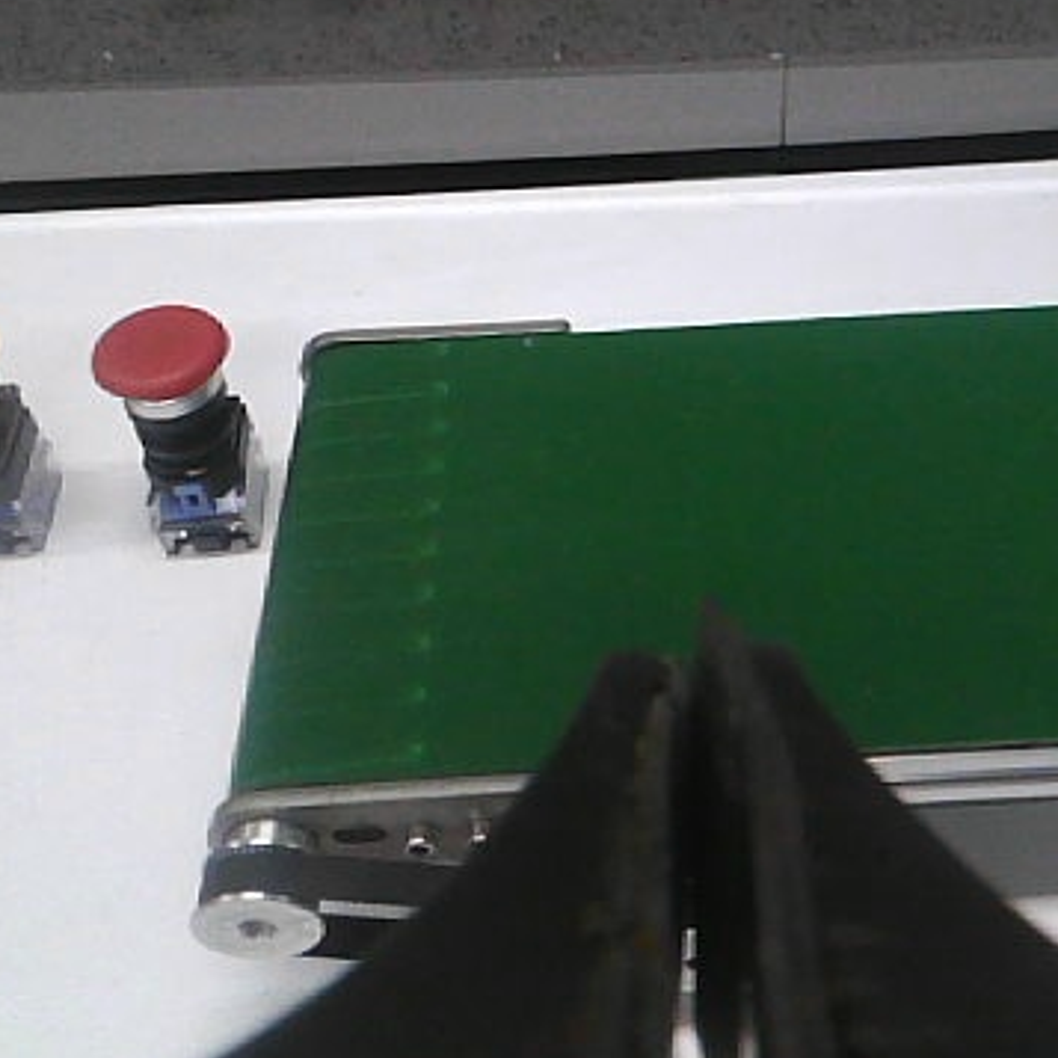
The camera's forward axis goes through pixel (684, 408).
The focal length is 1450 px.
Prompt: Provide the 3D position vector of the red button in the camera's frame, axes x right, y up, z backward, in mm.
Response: -152, 16, -422

